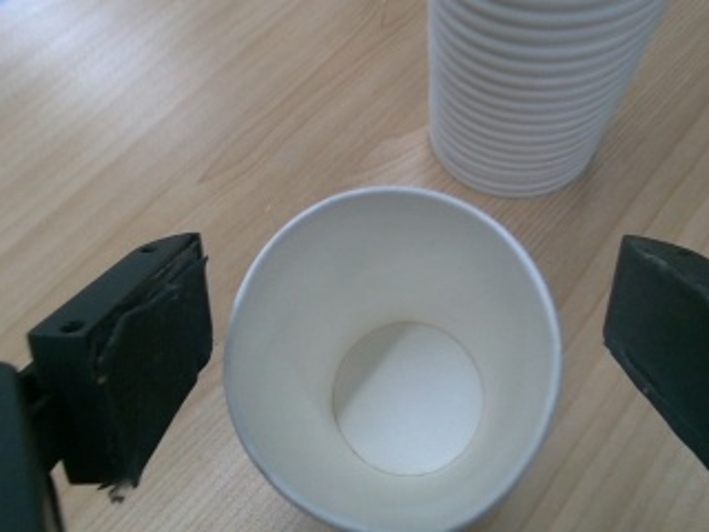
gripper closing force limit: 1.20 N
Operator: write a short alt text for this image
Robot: An open white cup sits between two dark gripper fingers, with a stack of cups behind it.
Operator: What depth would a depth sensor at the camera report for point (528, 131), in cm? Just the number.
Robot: 16.0
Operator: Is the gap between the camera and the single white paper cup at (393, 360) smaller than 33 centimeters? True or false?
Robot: True.
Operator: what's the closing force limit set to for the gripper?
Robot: 1.20 N
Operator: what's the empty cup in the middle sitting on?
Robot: the wood-grain surface
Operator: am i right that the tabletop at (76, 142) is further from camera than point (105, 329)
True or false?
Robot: True.
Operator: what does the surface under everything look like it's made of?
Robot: It looks like light wood or a wood-grain laminate.
